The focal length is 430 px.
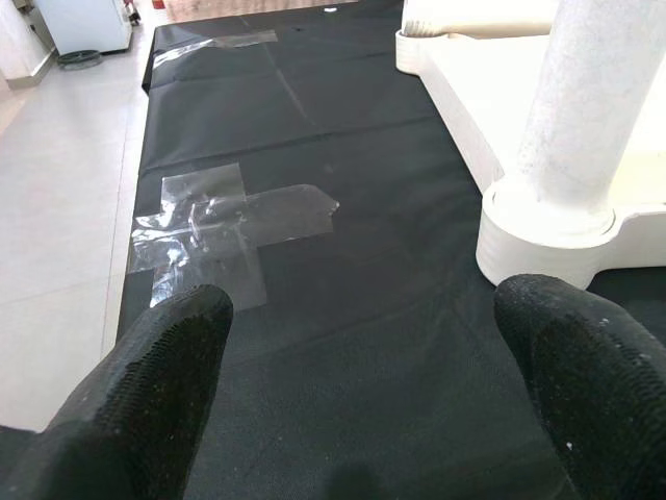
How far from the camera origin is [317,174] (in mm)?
294

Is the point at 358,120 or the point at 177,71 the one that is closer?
the point at 358,120

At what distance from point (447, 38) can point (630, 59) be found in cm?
30.5

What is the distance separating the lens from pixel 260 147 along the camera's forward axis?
0.330 metres

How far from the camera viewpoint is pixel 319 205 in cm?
26.4

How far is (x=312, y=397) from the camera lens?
0.534 ft

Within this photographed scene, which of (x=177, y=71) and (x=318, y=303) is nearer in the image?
(x=318, y=303)

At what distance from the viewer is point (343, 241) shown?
23.5cm

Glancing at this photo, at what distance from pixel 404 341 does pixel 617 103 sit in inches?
4.60

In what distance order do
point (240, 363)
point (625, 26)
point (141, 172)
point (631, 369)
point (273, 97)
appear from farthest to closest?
point (273, 97) → point (141, 172) → point (240, 363) → point (625, 26) → point (631, 369)

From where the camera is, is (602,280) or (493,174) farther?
(493,174)

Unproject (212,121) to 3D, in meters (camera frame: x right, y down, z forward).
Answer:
(-0.109, -0.109, 0.371)

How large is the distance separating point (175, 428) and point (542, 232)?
0.157 m

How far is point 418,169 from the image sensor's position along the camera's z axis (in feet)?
0.958

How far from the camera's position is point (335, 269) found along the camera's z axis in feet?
0.713

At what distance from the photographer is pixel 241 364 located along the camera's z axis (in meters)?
0.176

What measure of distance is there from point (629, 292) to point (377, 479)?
14.5 centimetres

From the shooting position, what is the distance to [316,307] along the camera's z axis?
0.198 m

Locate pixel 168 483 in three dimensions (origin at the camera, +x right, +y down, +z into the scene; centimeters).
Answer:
(-2.6, 3.7, 6.6)

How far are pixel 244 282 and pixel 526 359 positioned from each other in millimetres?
153

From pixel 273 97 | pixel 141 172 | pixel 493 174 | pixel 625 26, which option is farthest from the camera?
pixel 273 97

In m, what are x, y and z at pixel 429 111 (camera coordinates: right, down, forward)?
(0.079, -0.115, 0.364)

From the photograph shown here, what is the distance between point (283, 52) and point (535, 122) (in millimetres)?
421
